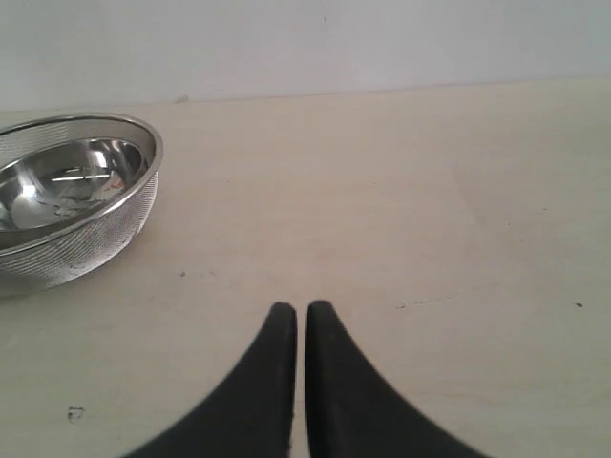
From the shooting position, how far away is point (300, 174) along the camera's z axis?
512 millimetres

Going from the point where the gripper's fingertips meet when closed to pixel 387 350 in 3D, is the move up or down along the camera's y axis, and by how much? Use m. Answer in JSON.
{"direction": "down", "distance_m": 0.065}

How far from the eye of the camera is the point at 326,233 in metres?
0.423

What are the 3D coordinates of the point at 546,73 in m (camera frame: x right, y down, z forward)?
(0.340, -0.185, 0.666)

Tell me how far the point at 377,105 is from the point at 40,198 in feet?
1.386

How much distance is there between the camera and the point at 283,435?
2.55 inches

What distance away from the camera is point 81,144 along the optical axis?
450 millimetres

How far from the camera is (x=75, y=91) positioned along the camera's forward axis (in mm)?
699

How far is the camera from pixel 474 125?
1.875ft

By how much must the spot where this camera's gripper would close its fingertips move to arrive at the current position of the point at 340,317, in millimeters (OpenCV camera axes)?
(27, 49, 223)

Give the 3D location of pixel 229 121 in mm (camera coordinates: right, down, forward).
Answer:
(-101, -114, 639)

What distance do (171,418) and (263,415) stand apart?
0.830 ft

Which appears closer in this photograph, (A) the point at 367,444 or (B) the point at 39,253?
(A) the point at 367,444

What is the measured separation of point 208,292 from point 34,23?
0.499 m

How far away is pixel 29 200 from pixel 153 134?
123 millimetres

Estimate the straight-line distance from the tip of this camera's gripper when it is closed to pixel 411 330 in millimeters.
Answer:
228

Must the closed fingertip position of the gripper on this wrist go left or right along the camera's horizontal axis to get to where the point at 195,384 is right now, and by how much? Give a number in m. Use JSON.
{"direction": "left", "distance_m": 0.070}

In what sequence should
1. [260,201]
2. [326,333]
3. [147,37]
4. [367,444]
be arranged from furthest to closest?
[147,37] > [260,201] > [326,333] > [367,444]

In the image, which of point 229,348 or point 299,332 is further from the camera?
point 229,348

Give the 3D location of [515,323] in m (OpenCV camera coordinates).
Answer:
(0.145, 0.081, 0.326)

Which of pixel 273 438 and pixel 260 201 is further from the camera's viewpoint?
pixel 260 201

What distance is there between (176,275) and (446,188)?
269 millimetres

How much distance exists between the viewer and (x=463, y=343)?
1.036 feet

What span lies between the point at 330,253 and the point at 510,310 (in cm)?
14.4

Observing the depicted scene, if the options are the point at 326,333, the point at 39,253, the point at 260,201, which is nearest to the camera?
the point at 326,333

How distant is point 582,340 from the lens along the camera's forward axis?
0.311 metres

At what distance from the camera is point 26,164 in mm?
430
